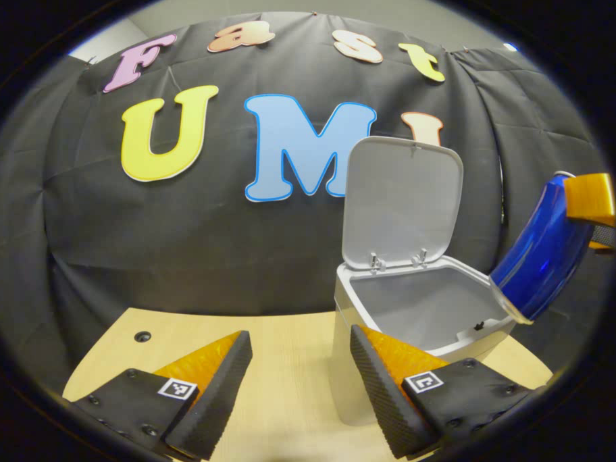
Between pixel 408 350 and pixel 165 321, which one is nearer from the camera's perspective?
pixel 408 350

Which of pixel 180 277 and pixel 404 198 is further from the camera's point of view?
pixel 180 277

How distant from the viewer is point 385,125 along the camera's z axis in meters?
0.567

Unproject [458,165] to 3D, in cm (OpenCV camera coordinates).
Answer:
(25.3, -12.4, 28.3)

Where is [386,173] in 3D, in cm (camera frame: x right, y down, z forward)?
(10.9, -9.0, 27.8)

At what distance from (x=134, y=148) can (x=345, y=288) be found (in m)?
0.674

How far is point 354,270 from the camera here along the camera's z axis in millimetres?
322

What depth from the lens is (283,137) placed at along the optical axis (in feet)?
1.686

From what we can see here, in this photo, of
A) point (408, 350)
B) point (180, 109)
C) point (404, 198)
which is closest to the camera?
point (408, 350)

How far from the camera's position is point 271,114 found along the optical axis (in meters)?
0.493

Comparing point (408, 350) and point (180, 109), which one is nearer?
point (408, 350)

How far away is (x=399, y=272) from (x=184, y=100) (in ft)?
2.336

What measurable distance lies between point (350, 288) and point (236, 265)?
1.336 feet

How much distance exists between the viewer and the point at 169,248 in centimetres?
52.2

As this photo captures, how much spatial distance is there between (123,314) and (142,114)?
0.769 m

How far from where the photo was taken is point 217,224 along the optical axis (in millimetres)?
542

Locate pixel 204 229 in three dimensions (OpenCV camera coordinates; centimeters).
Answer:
(-27.7, -0.6, 53.7)

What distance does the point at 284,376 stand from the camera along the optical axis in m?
0.399

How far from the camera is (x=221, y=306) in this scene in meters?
0.599

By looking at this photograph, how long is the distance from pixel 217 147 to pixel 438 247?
57.2cm

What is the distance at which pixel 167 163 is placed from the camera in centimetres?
47.1

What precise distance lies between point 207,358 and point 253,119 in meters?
0.592

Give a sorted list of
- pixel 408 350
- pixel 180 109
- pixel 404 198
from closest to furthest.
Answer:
pixel 408 350 < pixel 404 198 < pixel 180 109
